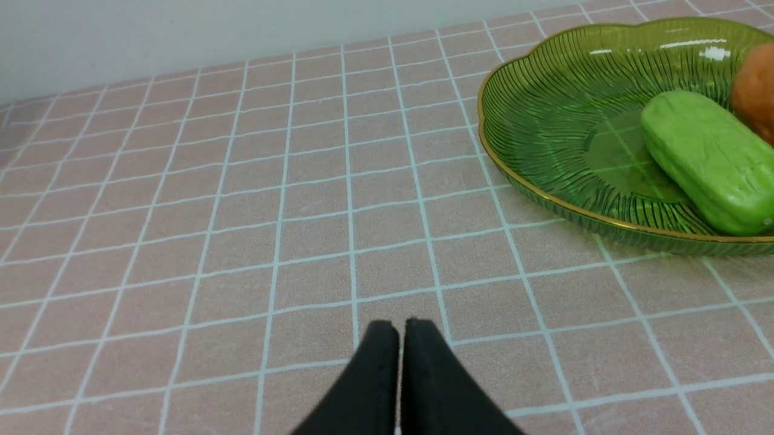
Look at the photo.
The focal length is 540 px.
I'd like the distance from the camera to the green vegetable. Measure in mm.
285 mm
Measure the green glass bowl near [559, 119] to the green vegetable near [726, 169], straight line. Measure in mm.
134 mm
